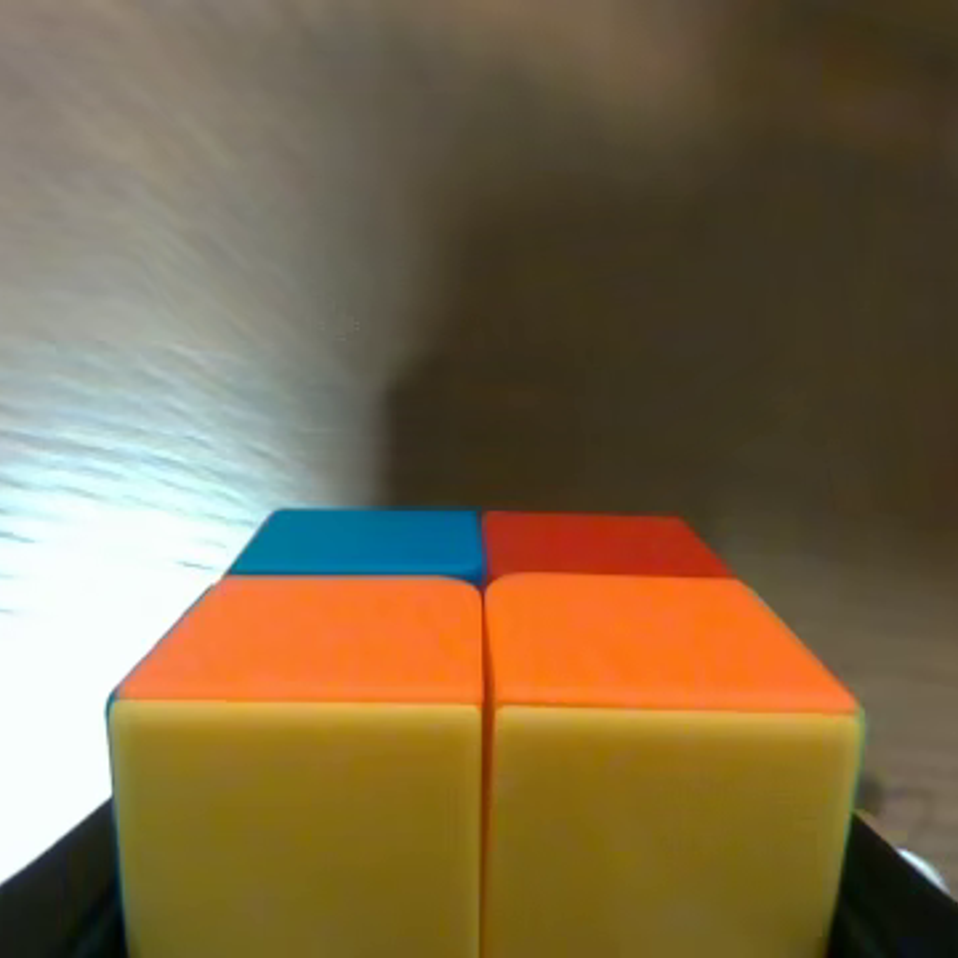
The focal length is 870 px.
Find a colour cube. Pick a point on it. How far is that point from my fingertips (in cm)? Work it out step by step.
Where the fingertips would meet: at (471, 792), depth ≈ 9.5 cm
Colour cube: at (485, 733), depth ≈ 5.9 cm
Forward = object depth - fingertip depth = 5.9 - 9.5 = -3.6 cm
Right of the fingertips ≈ 0.1 cm
Down from the fingertips ≈ -1.7 cm
Straight-line distance = √(forward² + right² + down²) = √((-3.6)² + 0.1² + (-1.7)²) = 4.0 cm
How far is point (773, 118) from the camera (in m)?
0.122
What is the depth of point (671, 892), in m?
0.061
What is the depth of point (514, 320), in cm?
12.6
